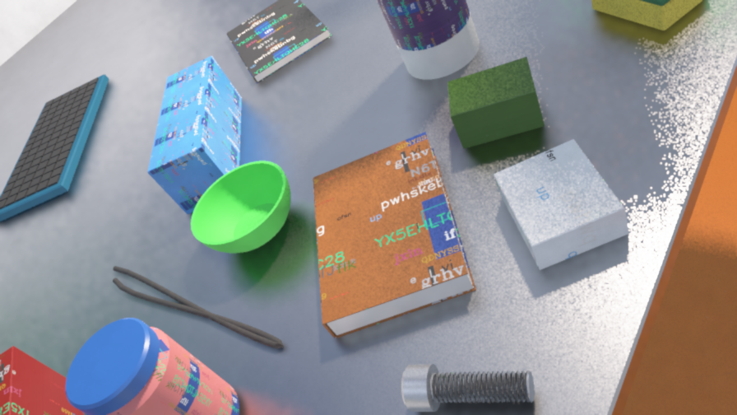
Prompt: Report the depth value at the keyboard at (53,149).
(A) 9.5 inches
(B) 36.1 inches
(C) 18.6 inches
(D) 4.9 inches
Response: (B)

Prompt: From where the camera sits, does pixel (512,311) lie nearer than the bowl at (243,208)?
(A) No
(B) Yes
Response: (B)

Prompt: How much distance lies between the bowl at (243,208) and the book at (277,37), point to point?
(A) 54.6 inches
(B) 27.0 inches
(C) 13.4 inches
Response: (C)

Prompt: Which is farther from the spot the photo was taken from, pixel (347,228) or the box at (561,204)?
(A) the box at (561,204)
(B) pixel (347,228)
Response: (B)

Prompt: What's the camera's distance to the book at (277,37)?
(A) 13.2 inches
(B) 34.1 inches
(C) 21.2 inches
Response: (B)

Prompt: depth from camera for pixel (359,323)
(A) 2.2 inches
(B) 18.8 inches
(C) 9.2 inches
(D) 4.5 inches
Response: (B)

Prompt: Tell me how far into the scene pixel (687,159) sits, measured from the camera.
(A) 18.1 inches
(B) 7.9 inches
(C) 27.5 inches
(D) 12.0 inches
Response: (A)

